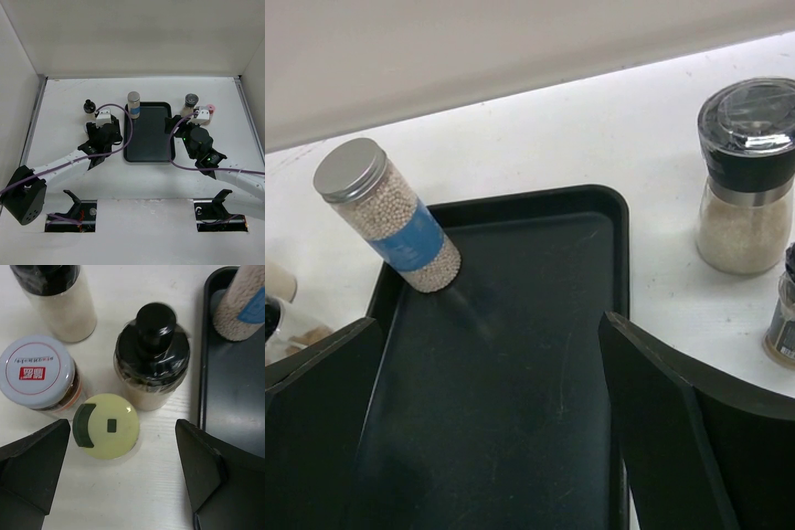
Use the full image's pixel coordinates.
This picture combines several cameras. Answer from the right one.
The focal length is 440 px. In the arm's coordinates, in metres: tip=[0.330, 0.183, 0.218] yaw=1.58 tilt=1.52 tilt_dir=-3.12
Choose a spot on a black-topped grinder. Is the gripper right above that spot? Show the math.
Black-topped grinder: pixel (758, 170)
Spot straight below the gripper: (600, 457)
Offset right in the image ~ 0.128 m
Offset up in the image ~ 0.112 m
Image right, in the arm's axes = (cos(yaw), sin(yaw)) = (cos(1.58), sin(1.58)) = (-0.009, 1.000)
Image up, in the arm's axes = (-sin(yaw), cos(yaw)) = (-1.000, -0.009)
Move = offset right * image right + offset up * image up = 0.128 * (-0.009, 1.000) + 0.112 * (-1.000, -0.009) = (-0.113, 0.127) m
Target = tip + move = (0.330, 0.183) + (-0.113, 0.127) = (0.217, 0.310) m
Length of the move = sqrt((-0.113)**2 + 0.127**2) = 0.170 m
Lined up (within 0.02 m)? 0.170 >= 0.02, so no
